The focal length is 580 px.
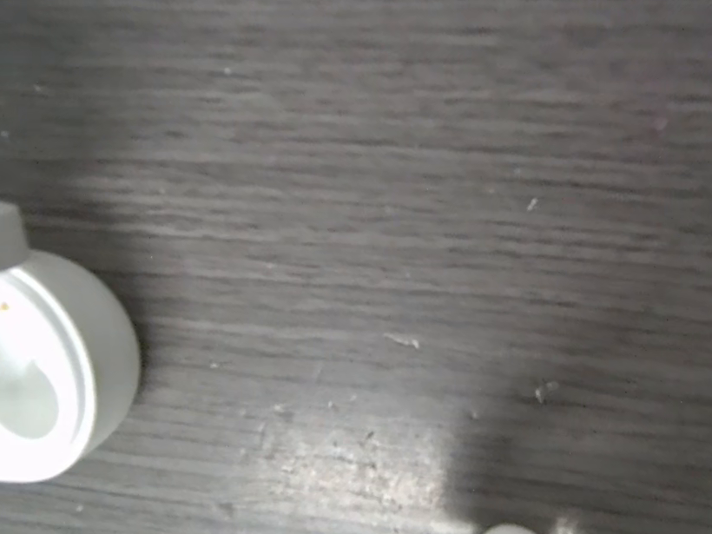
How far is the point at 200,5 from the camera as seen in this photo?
0.110 meters

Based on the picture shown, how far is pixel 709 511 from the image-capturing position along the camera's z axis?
3.56 inches

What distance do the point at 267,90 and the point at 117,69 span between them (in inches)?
1.12

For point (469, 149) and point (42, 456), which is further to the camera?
point (42, 456)

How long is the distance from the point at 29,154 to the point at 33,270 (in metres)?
0.026

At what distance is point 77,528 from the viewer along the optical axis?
145 mm

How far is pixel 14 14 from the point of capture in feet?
0.408

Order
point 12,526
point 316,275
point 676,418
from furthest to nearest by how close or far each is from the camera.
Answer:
point 12,526 → point 316,275 → point 676,418

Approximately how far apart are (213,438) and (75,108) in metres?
0.063

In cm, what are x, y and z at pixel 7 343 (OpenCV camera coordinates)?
(-5.6, 1.3, 11.4)

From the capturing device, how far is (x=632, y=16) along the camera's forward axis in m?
0.083

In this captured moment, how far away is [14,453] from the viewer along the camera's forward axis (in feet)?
0.390

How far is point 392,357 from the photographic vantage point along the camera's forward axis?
0.108 meters

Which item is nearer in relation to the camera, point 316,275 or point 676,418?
point 676,418

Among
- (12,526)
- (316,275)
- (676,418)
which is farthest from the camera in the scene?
(12,526)

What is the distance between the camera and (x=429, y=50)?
0.096 meters

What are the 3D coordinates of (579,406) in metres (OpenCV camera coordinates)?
(0.040, 0.023, 0.096)

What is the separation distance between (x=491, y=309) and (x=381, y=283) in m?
0.020

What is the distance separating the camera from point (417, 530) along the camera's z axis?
11.4 cm

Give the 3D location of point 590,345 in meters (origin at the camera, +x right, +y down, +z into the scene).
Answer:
(0.040, 0.013, 0.094)

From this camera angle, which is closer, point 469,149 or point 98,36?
point 469,149

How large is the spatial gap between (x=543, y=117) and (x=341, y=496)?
0.256ft
